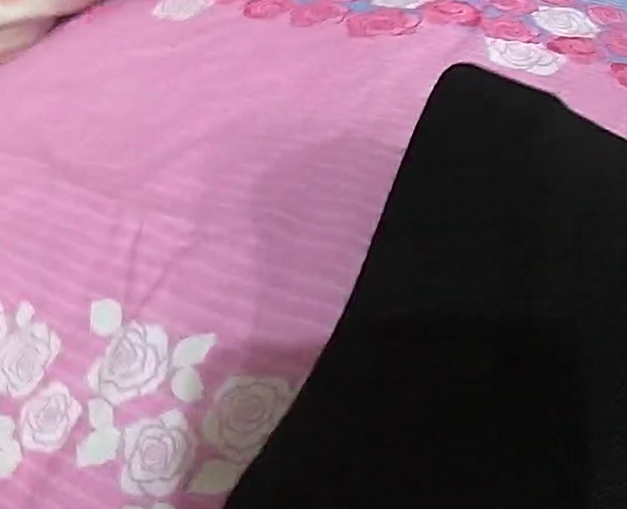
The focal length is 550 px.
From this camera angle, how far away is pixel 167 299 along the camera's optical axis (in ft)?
0.520

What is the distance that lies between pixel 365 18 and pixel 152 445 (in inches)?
8.95

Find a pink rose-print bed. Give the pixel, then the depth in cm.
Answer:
[114,207], 19.0 cm

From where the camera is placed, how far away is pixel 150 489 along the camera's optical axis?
12.1 cm

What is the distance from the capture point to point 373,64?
233 mm

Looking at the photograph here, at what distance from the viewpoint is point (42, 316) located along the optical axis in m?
0.162

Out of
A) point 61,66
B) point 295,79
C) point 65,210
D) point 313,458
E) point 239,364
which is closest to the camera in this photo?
point 313,458

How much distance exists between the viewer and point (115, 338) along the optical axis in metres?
0.152

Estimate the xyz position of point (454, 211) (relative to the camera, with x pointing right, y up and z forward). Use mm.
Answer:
(33, 11, 128)

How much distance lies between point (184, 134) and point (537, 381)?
0.164 meters

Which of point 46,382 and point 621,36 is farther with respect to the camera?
point 621,36

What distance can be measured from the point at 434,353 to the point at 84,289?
11.4cm

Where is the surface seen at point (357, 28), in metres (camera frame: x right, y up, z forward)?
(0.018, 0.113, 0.259)

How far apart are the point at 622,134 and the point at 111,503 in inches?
8.62

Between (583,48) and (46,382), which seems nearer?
(46,382)

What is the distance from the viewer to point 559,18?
0.864ft

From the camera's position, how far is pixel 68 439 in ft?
0.435

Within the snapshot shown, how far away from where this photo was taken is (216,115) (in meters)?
0.218
